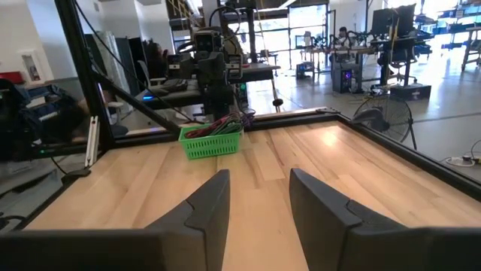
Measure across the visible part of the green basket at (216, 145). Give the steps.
Actual size ≈ 13.6 cm
Edges: (181, 144), (239, 136)
Size in pixels = √((239 − 181)² + (144 − 136)²) = 59 px
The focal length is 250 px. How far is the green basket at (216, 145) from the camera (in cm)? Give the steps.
Depth = focal length × actual size ÷ size in pixels = 250 × 13.6 ÷ 59 = 57.6 cm
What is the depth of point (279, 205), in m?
0.40
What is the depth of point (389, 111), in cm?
224.7
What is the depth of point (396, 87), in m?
4.12
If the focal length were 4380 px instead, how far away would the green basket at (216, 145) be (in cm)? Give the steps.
Depth = focal length × actual size ÷ size in pixels = 4380 × 13.6 ÷ 59 = 1009.6 cm
